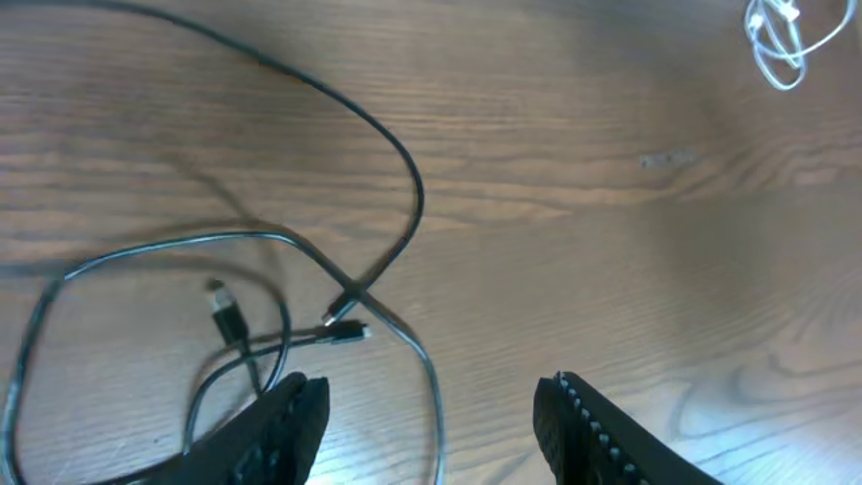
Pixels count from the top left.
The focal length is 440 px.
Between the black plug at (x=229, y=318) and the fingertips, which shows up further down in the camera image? the fingertips
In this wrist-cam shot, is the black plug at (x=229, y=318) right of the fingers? no
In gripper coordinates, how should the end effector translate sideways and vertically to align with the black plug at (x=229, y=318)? 4.9in left, 3.4in down
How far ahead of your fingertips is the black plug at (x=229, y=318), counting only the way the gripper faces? 5.8in
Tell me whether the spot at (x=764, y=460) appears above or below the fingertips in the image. below
